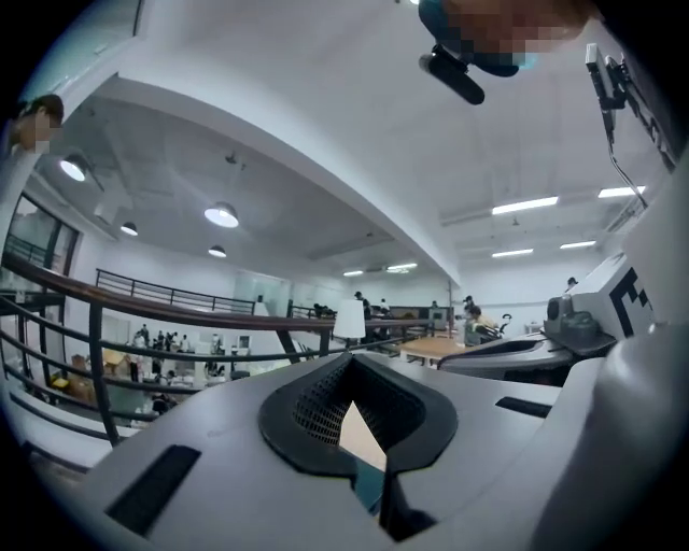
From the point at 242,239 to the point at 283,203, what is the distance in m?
2.187

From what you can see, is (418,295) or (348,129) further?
(418,295)

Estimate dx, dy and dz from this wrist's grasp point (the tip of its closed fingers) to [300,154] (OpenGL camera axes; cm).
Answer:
(-34.1, 91.1, -88.3)

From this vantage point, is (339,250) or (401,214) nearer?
(401,214)

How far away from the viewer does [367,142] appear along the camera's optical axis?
67.65 inches

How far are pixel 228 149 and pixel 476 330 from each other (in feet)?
12.655

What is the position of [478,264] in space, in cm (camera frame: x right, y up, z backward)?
(453.7, 29.6, -468.5)

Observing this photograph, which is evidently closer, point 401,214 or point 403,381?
point 403,381

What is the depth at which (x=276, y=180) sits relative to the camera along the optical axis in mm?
2438

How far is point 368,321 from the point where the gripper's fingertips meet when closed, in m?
1.400

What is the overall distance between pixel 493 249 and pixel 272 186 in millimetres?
6439

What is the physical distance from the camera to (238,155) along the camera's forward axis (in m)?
1.824

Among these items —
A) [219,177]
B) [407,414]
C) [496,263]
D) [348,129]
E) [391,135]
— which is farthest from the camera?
[496,263]

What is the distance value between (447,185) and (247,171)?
3.725m

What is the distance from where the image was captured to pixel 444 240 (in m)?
3.727

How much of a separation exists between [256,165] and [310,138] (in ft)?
5.374

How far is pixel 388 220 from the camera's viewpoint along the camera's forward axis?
5.802 feet

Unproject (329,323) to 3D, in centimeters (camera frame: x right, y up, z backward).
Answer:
(-12.1, -36.0, -111.3)

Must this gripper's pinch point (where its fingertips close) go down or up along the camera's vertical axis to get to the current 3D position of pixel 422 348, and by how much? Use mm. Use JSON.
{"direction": "down", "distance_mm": 678}

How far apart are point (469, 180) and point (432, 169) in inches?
34.09

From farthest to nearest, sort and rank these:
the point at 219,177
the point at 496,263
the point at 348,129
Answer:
the point at 496,263, the point at 219,177, the point at 348,129

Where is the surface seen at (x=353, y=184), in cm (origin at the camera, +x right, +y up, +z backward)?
(6.0, 80.1, -135.8)

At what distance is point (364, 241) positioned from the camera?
434.0 centimetres

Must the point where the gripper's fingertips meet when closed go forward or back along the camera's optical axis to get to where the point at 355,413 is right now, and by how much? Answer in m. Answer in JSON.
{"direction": "forward", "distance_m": 0.292}

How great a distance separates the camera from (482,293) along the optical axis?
4397 mm

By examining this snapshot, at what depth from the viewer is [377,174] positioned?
1.729 meters

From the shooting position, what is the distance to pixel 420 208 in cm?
269.9
